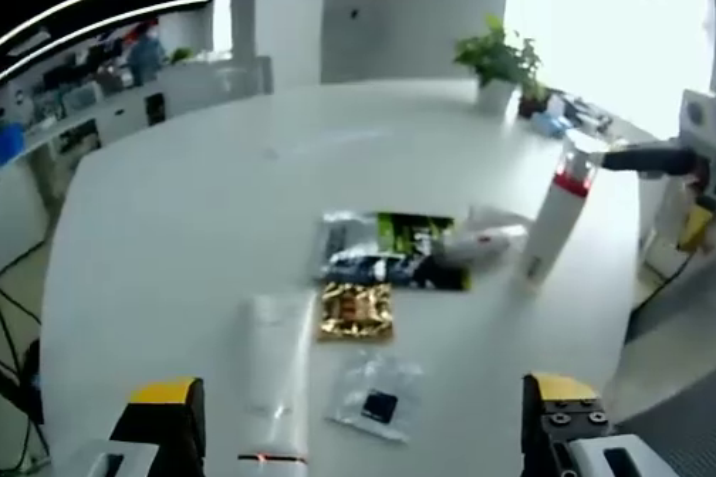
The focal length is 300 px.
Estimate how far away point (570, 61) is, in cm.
142.0
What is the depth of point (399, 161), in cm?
49.9
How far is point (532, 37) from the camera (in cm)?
79.2
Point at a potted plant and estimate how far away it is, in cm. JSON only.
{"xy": [505, 66], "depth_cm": 79.6}
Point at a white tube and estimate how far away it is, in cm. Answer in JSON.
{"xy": [274, 452], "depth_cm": 14.1}
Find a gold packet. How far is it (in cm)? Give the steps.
Location: (357, 313)
Endpoints: (321, 311), (391, 311)
Apparent size = 391 - 321 = 70 px
Physical size ≈ 6.0 cm
Depth = focal length · physical size / apparent size = 300 · 6.0 / 70 = 25.7 cm
